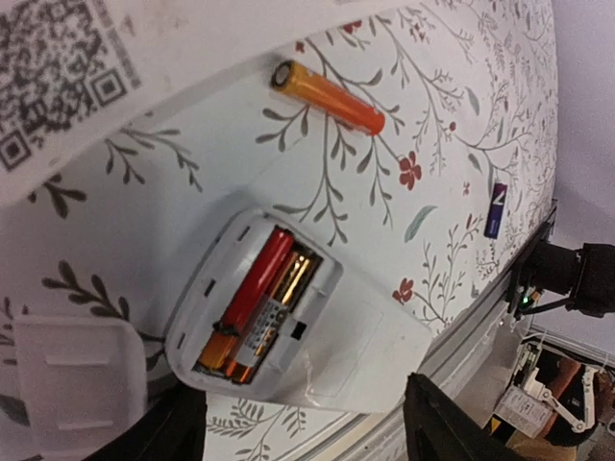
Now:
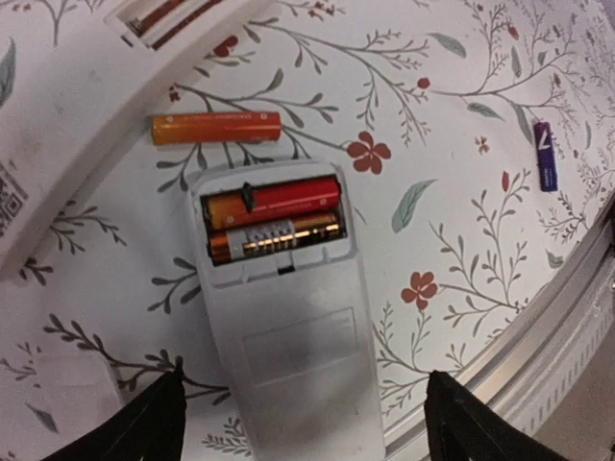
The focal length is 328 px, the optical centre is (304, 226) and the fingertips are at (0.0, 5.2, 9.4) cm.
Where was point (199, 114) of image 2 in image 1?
[333, 84]
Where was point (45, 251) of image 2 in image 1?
[84, 168]
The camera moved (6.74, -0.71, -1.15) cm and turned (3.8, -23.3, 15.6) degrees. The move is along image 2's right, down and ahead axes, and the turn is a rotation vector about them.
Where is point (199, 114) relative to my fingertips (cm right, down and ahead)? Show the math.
Same point in image 1: (333, 84)
Lens distortion: small
Without the rotation = (333, 84) rotated by (-3.8, 23.3, -15.6) degrees = (434, 75)
Shift in x = 434 - 199 = 235 px
Pixels from centre = 434 - 304 = 130 px
Depth = (focal length × move right - pixels from centre × move ahead) / shift = (328 × 6.74 - 130 × (-1.15)) / 235 = (2210.72 - (-149.5)) / 235 = 2360.22 / 235 = 10.0 cm
Right of the camera ≈ -3.5 cm
Down from the camera ≈ -3.7 cm
Offset = (right, down, depth) - fingertips = (-3.5, -3.7, 10.0) - (0.0, 5.2, 9.4) = (-3.5, -8.9, 0.6) cm
Would closing now pinch that exact spot? no
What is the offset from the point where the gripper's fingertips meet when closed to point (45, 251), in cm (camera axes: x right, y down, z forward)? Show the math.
Same point in image 1: (84, 168)
Lens distortion: too large to triangulate
Depth ≈ 9.0 cm
Right of the camera ≈ -9.1 cm
Down from the camera ≈ 0.9 cm
Offset = (right, down, depth) - fingertips = (-9.1, 0.9, 9.0) - (0.0, 5.2, 9.4) = (-9.1, -4.3, -0.4) cm
Would closing now pinch that exact spot? no
